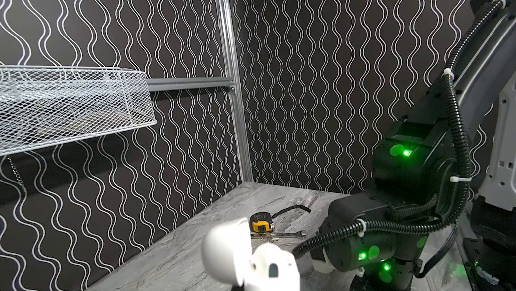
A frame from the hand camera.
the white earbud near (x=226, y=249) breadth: 1.9 centimeters.
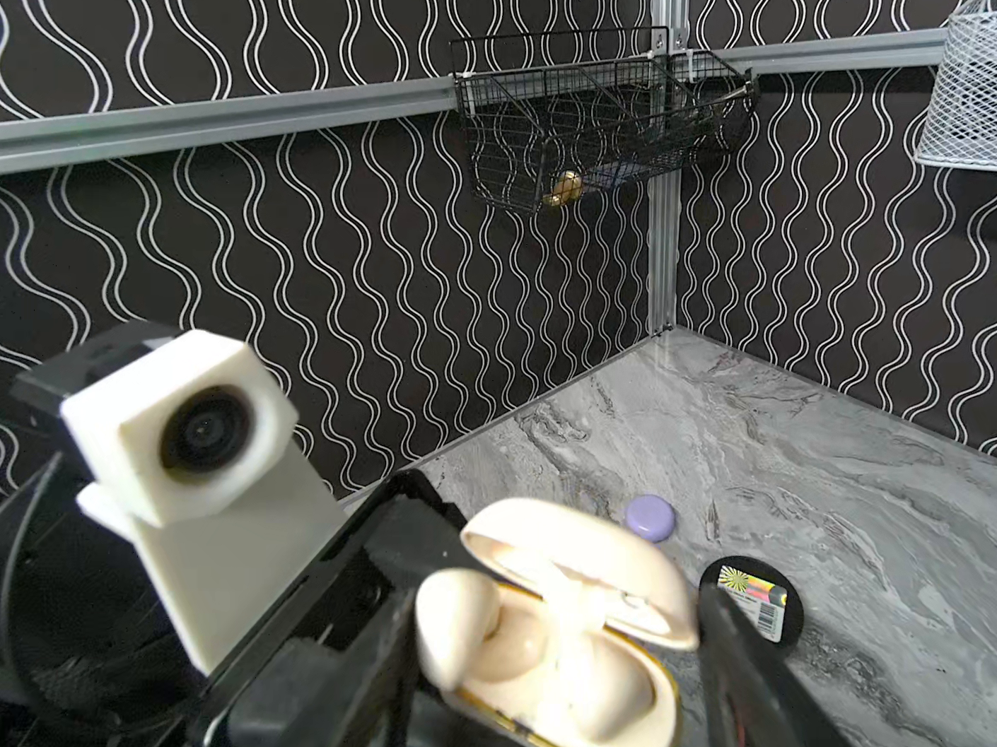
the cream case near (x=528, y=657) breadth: 4.7 centimeters.
